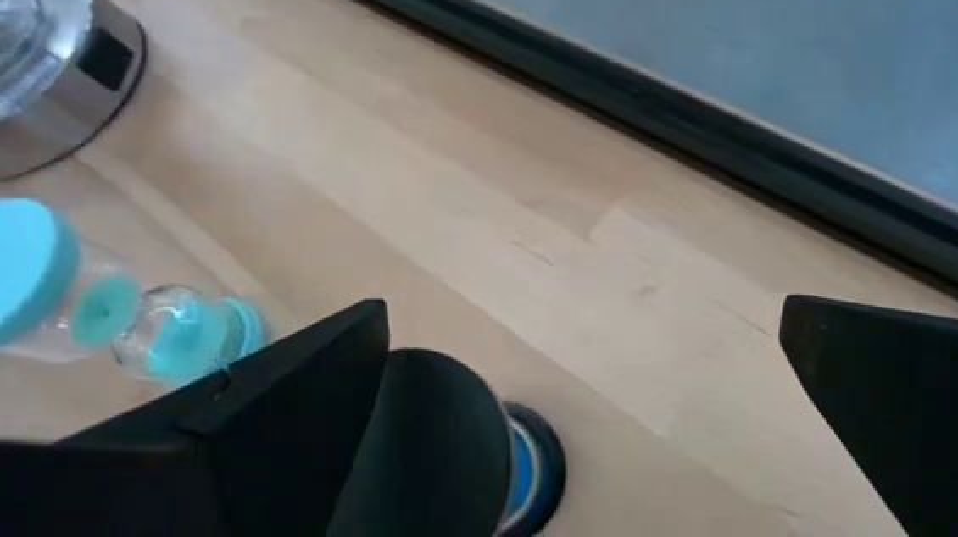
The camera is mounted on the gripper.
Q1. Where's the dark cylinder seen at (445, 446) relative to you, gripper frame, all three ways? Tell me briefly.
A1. Roughly 29 mm to the left, 20 mm down and 11 mm back.

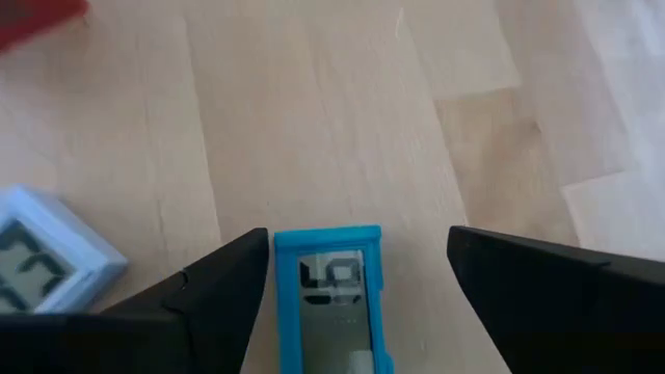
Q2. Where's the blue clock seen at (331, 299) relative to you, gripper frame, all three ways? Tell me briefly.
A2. Roughly 10 mm to the left, 15 mm down and 9 mm back.

